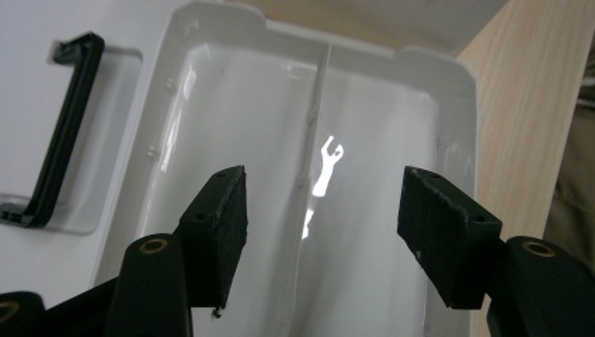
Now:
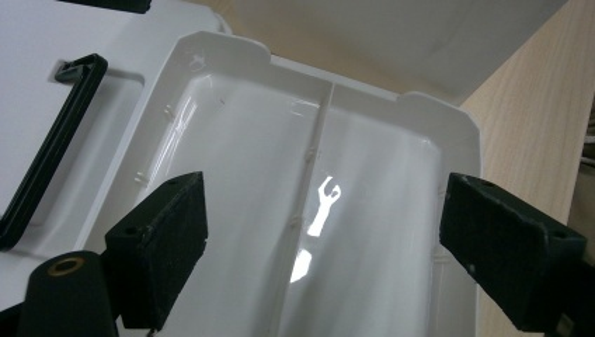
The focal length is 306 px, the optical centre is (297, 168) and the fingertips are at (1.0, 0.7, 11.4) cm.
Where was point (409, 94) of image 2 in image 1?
[405, 50]
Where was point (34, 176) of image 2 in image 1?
[54, 157]
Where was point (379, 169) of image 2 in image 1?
[379, 126]
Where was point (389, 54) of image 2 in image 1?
[384, 9]
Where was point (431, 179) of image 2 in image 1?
[430, 132]
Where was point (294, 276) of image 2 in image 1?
[305, 235]
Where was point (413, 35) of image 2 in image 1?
out of view
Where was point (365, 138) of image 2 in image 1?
[364, 96]
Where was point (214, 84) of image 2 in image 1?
[211, 54]
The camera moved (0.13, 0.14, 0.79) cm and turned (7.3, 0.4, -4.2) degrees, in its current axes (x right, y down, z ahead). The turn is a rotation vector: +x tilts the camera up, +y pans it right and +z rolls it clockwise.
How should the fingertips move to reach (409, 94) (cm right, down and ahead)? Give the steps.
Same point in image 1: (405, 50)
Lens distortion: small
Without the rotation = (405, 50) rotated by (-7.3, -0.4, 4.2) degrees = (405, 101)
Shift in y = 101 - 94 = 7 px, too small to triangulate
Estimated depth ≈ 16.9 cm
Right of the camera = (x - centre x) · depth / focal length = (409 - 297) · 16.9 / 306 = 6.2 cm
Down from the camera = (y - centre y) · depth / focal length = (94 - 168) · 16.9 / 306 = -4.1 cm
From the fingertips = (right, down, depth) - fingertips = (6.2, -4.1, 16.9) - (1.0, 0.7, 11.4) = (5.2, -4.8, 5.5) cm
If I closed now, would that point be between the fingertips? no
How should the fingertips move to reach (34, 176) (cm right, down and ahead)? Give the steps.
Same point in image 1: (54, 157)
Lens distortion: small
Without the rotation = (54, 157) rotated by (-7.3, -0.4, 4.2) degrees = (51, 178)
Shift in x = 51 - 34 = 17 px
Pixels from centre = 51 - 297 = -246 px
Depth = (focal length · move right - pixels from centre · move ahead) / shift = (306 · 0.13 - (-246) · 0.79) / 17 = (39.78 - (-194.34)) / 17 = 234.12 / 17 = 13.8 cm
Right of the camera ≈ -12.0 cm
Down from the camera ≈ 0.3 cm
From the fingertips = (right, down, depth) - fingertips = (-12.0, 0.3, 13.8) - (1.0, 0.7, 11.4) = (-13.0, -0.4, 2.4) cm
If I closed now, would that point be between the fingertips? no
